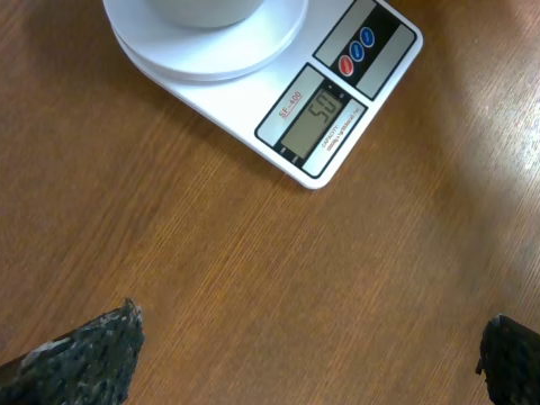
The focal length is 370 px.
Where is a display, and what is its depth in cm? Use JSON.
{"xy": [323, 108], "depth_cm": 26.5}
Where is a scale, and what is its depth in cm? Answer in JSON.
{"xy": [288, 74], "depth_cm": 26.3}
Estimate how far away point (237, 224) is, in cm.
26.7
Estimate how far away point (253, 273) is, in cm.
26.2
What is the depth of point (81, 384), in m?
0.07
